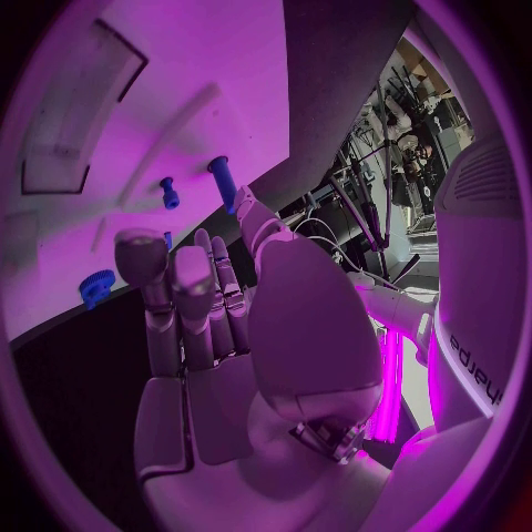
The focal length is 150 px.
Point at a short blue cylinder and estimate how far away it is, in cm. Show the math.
Location: (218, 166)
Edges: (216, 158), (231, 213)
Size in pixels = sqrt((231 - 216)**2 + (213 - 158)**2) = 57 px
Actual size ~ 4.6 cm
Depth = focal length * actual size / size in pixels = 150 * 4.6 / 57 = 12.1 cm
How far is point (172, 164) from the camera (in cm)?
9.5
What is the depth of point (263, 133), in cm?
13.4
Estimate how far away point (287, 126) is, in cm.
14.3
